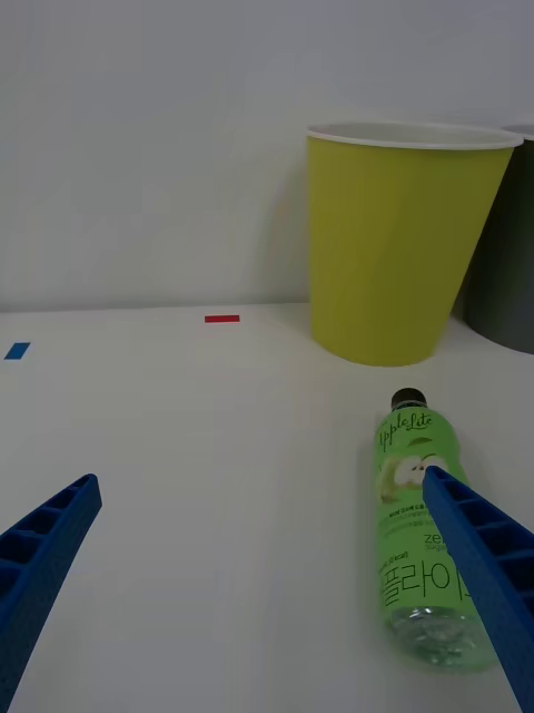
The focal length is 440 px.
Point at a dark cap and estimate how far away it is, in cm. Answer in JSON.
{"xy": [403, 397], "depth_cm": 38.0}
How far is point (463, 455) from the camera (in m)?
0.381
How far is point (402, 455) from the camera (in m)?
0.303
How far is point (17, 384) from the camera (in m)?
0.461
